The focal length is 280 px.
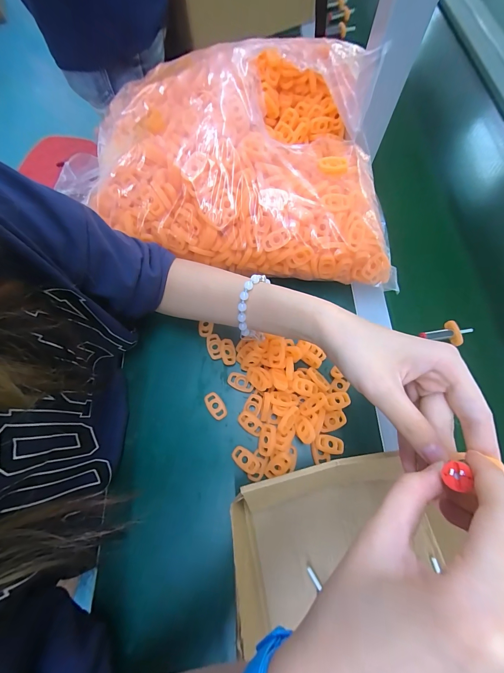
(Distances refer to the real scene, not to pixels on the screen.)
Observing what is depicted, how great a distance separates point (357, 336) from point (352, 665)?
0.16 meters

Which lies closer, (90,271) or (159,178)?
(90,271)

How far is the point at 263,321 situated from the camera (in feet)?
0.85

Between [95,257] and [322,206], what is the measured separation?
0.23 meters

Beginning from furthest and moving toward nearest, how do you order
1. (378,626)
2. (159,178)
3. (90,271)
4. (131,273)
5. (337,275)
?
(337,275) → (159,178) → (131,273) → (90,271) → (378,626)

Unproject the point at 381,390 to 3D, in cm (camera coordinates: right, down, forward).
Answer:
(8.2, 3.5, 17.9)

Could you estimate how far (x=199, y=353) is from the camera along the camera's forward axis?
0.35 meters

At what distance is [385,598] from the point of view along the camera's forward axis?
0.372 ft

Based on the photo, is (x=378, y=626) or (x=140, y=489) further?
(x=140, y=489)

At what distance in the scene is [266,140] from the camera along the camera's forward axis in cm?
29.8

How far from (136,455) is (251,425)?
0.13 metres

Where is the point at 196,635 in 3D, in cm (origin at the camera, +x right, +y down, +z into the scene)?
(-4.9, 26.3, 24.7)

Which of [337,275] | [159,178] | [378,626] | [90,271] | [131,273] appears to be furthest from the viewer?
[337,275]

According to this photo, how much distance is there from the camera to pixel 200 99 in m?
0.30

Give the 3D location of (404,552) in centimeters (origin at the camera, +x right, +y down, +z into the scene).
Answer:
(6.9, 9.7, 12.6)

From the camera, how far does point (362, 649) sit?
0.360 ft

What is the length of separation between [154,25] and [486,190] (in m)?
0.74

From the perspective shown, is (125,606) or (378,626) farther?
(125,606)

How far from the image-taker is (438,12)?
20.04 inches

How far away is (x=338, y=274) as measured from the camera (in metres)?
0.33

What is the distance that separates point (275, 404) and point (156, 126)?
0.32 metres

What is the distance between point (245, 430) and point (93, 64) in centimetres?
63.1

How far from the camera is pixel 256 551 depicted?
276mm
